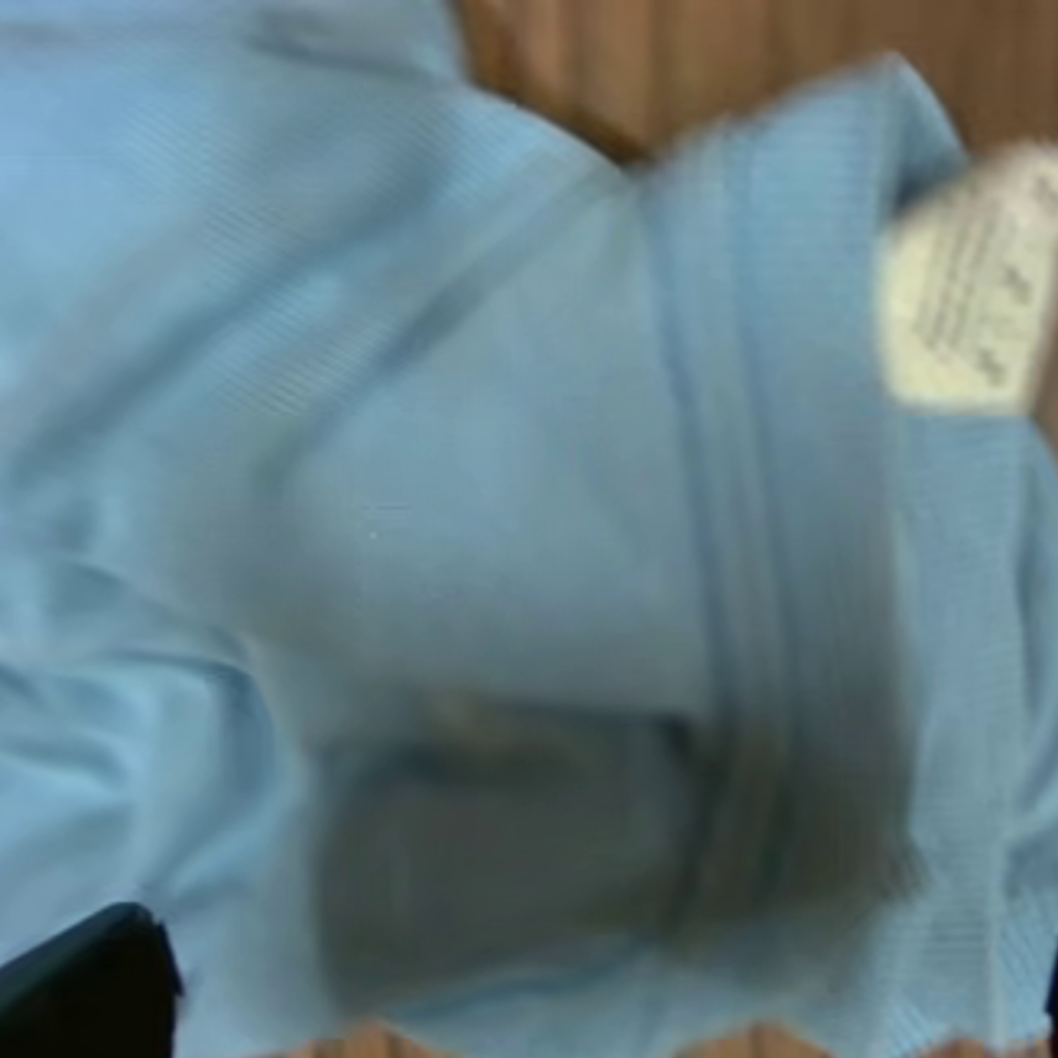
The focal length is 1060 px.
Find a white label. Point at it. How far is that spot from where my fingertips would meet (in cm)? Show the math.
Where the fingertips would meet: pixel (608, 966), depth ≈ 9.5 cm
White label: pixel (981, 277), depth ≈ 11.3 cm
Ahead = object depth − fingertip depth = 11.3 − 9.5 = 1.8 cm
Right of the fingertips ≈ 4.0 cm
Down from the fingertips ≈ -6.7 cm
Straight-line distance = √(ahead² + right² + down²) = √(1.8² + 4.0² + (-6.7)²) = 8.0 cm
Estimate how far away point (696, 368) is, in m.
0.12
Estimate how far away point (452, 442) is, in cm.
12.4
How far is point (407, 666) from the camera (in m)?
0.13
